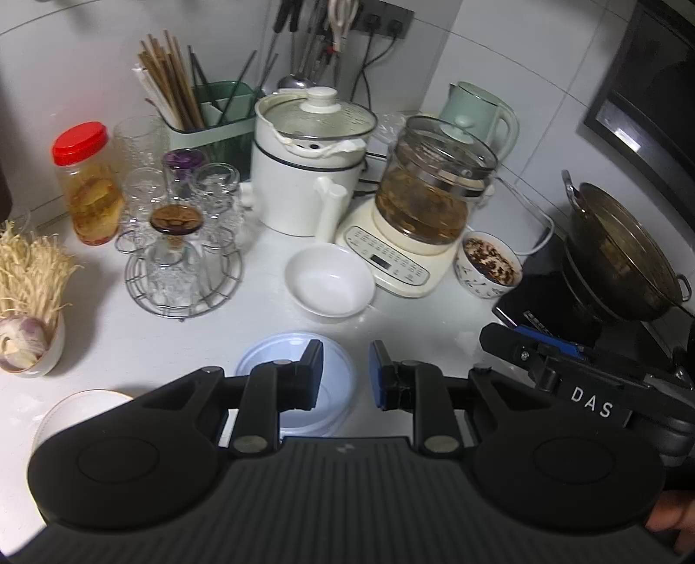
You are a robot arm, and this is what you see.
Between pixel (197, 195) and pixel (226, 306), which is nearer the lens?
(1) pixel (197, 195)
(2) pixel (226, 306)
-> (1) pixel (197, 195)
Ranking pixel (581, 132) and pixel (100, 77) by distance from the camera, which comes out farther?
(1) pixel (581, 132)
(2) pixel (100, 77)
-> (1) pixel (581, 132)
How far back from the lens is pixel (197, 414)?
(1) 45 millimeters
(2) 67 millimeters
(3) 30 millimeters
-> (2) 67 millimeters
